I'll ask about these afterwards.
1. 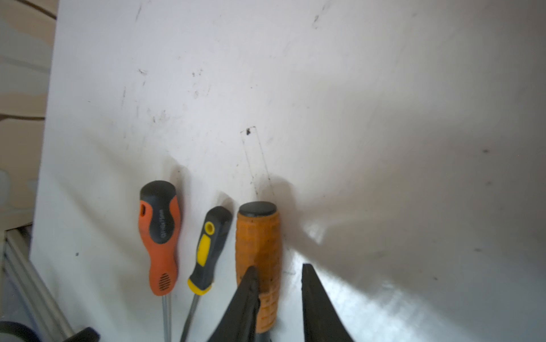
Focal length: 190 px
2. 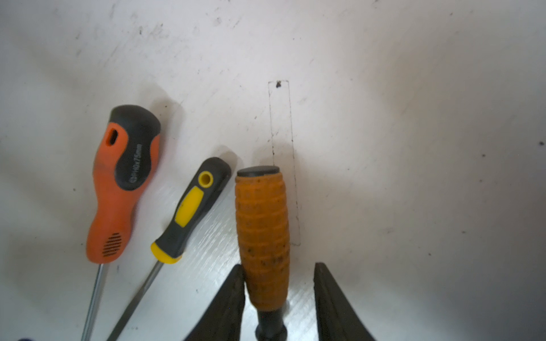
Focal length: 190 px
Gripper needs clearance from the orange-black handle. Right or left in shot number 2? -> right
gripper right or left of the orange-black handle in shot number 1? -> right
